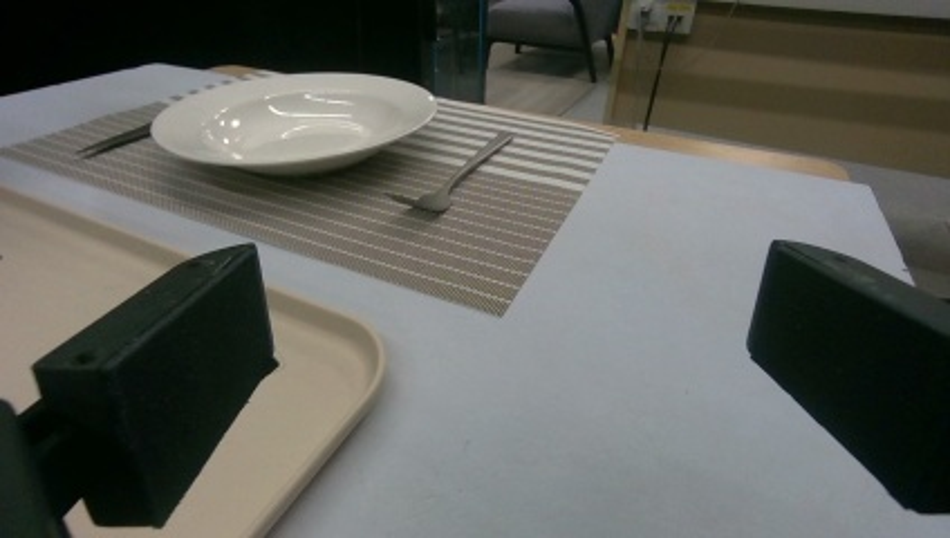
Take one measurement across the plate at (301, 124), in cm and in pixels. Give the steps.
Actual size ~ 19.6 cm
Opposite edges: (153, 132), (430, 117)
Size in pixels = sqrt((430 - 153)**2 + (132 - 117)**2) = 277 px
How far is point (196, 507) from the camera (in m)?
0.156
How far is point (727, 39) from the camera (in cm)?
129.7
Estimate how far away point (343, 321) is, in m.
0.217
